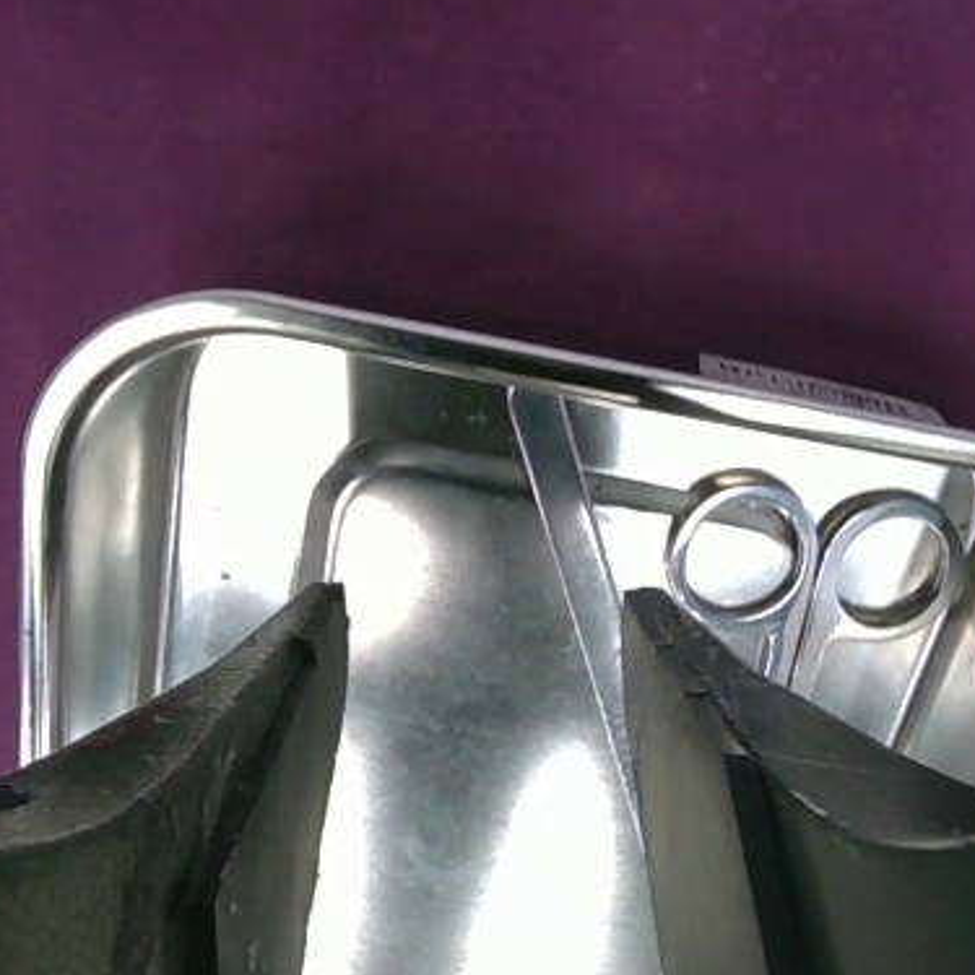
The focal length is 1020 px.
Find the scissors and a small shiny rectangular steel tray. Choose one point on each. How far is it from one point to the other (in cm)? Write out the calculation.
Scissors: at (799, 614), depth ~ 18.9 cm
Small shiny rectangular steel tray: at (237, 445), depth ~ 17.6 cm
Difference in the image plane ~ 10.5 cm
Depth difference = 18.9 - 17.6 = 1.3 cm
Distance = sqrt(difference in the image plane**2 + depth difference**2) = sqrt(10.5**2 + 1.3**2) = 10.6 cm
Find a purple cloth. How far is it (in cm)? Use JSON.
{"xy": [947, 120], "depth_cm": 15.7}
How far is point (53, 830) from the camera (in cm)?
6.5
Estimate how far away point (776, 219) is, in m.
0.16
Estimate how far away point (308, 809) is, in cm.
11.7
